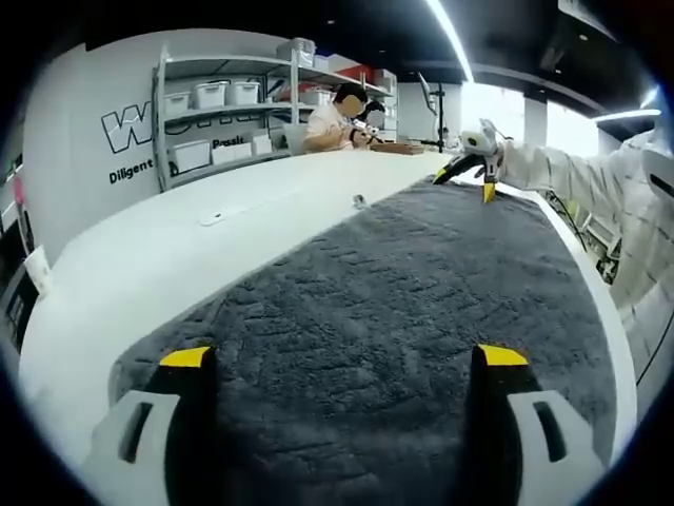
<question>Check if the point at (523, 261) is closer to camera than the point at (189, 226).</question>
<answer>yes</answer>
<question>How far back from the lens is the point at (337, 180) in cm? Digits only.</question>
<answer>50.2</answer>
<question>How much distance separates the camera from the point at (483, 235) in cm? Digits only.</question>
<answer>24.3</answer>
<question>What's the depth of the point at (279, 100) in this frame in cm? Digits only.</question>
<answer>233.6</answer>
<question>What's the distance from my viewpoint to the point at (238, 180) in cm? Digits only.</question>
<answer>59.5</answer>
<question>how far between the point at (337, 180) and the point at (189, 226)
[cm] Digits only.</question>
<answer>33.8</answer>
